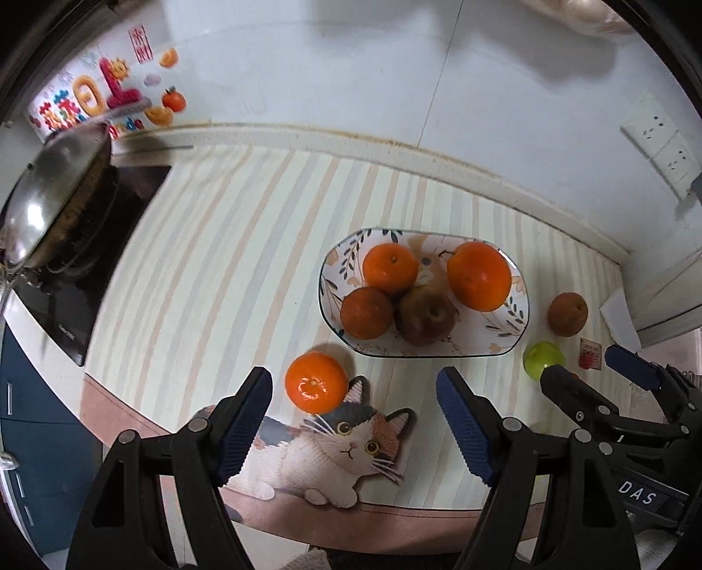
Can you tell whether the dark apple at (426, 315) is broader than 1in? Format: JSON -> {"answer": true}
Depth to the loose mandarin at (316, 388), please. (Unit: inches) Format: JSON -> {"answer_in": 9.6}
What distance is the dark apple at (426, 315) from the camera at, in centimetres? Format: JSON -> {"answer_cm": 26.0}
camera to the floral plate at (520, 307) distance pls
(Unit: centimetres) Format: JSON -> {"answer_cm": 31.4}
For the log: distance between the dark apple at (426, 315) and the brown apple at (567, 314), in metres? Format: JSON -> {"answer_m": 0.232}
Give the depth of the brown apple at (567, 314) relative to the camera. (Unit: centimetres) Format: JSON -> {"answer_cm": 29.0}
